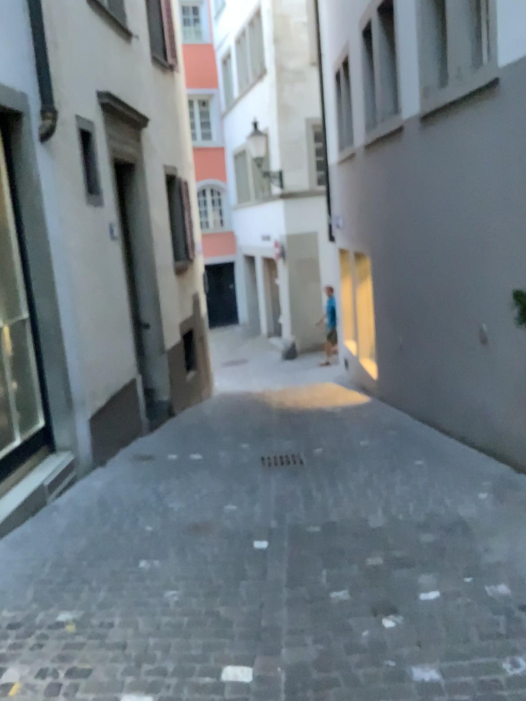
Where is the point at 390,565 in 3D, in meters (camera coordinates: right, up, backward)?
(0.63, -1.06, -3.53)

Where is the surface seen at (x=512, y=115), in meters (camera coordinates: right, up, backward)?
(1.60, 1.51, -4.60)

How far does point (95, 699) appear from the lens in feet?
7.97

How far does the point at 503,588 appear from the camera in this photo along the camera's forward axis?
3.11 m

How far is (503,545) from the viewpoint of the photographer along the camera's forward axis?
3.64 meters

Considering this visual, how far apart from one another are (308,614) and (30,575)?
1521 mm

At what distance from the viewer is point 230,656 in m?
2.70

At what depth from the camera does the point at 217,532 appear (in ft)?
13.9

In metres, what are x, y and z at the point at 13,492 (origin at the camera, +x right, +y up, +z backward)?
(-1.71, -0.97, -4.82)

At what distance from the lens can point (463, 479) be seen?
4.93 m

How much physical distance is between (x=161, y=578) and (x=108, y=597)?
31cm

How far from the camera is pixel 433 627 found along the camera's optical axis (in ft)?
9.23

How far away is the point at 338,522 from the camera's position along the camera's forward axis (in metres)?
4.30

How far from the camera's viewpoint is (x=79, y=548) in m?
4.00
